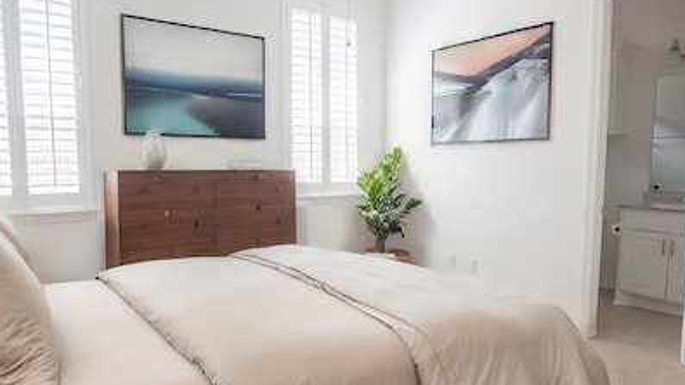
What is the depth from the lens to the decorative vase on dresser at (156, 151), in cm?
361.5
